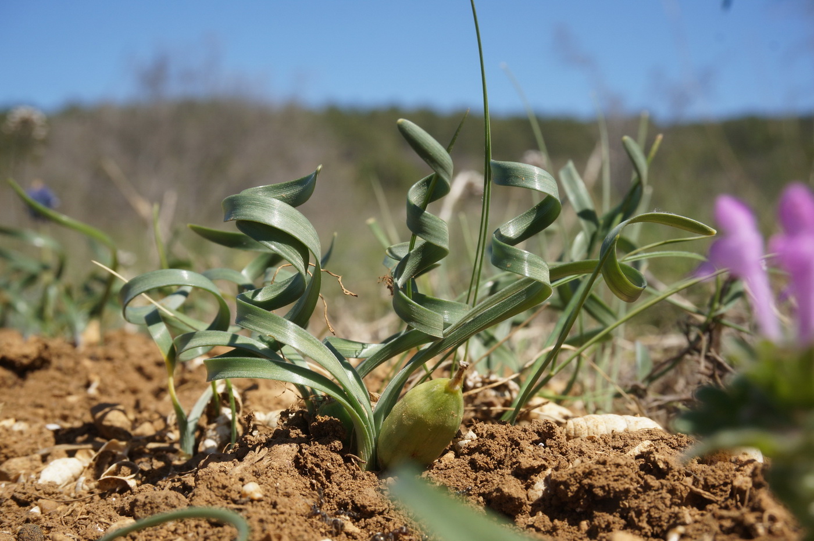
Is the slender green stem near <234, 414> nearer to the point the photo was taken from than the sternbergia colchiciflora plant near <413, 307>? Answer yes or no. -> no
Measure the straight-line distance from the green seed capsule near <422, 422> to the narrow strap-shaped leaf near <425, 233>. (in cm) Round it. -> 4 centimetres
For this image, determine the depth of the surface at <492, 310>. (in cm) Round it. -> 16 centimetres
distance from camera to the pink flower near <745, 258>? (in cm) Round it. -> 10 centimetres
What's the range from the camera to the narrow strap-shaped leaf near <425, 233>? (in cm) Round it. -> 16 centimetres
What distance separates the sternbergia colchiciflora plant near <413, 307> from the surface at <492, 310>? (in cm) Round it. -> 2 centimetres
